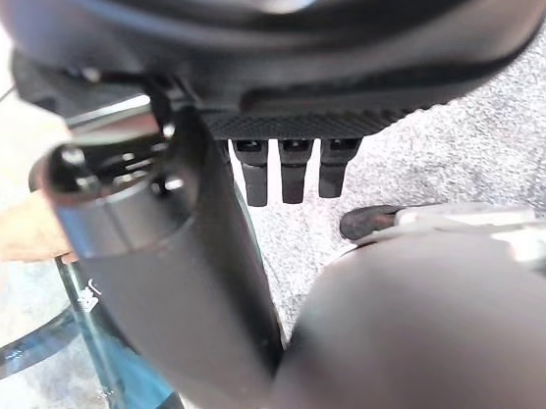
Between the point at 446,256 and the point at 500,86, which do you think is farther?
the point at 500,86

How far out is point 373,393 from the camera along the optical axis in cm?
7.8

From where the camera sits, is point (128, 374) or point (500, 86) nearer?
point (128, 374)

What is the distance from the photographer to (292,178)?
5.86 inches

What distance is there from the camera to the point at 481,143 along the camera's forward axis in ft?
1.72

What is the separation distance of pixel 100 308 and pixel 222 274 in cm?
38.3

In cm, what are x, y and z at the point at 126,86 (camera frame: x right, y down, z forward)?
(-2.5, -2.0, 5.1)

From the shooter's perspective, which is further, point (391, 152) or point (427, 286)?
point (391, 152)

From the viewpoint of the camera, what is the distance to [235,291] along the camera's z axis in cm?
6.5

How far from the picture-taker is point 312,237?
0.62m

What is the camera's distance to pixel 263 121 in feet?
0.25

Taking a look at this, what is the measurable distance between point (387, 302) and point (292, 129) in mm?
70

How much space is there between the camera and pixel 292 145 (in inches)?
4.72

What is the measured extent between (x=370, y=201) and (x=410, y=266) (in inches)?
19.19

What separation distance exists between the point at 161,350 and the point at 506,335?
0.10m

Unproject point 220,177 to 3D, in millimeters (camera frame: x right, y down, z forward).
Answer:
(-11, -6, 60)

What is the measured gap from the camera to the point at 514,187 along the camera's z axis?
50.8cm

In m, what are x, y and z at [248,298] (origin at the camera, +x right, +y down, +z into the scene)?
(-0.006, 0.022, 0.069)

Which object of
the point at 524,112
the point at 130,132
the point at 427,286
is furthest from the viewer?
the point at 524,112

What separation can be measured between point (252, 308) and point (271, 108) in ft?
0.15

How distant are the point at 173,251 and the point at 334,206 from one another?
57.7 centimetres

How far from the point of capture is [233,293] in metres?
0.06

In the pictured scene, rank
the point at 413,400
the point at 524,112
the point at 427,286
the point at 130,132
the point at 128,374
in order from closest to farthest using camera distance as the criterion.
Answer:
the point at 130,132 → the point at 413,400 → the point at 427,286 → the point at 128,374 → the point at 524,112
